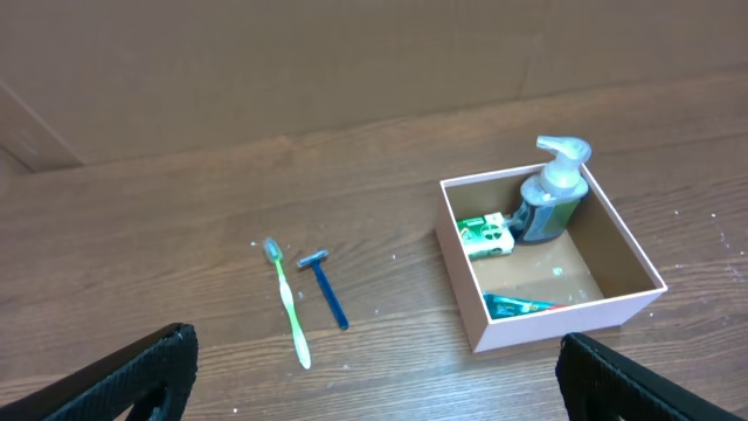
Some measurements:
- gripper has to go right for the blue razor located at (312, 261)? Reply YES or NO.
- NO
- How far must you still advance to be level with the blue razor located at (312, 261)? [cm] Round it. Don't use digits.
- thirty-seven centimetres
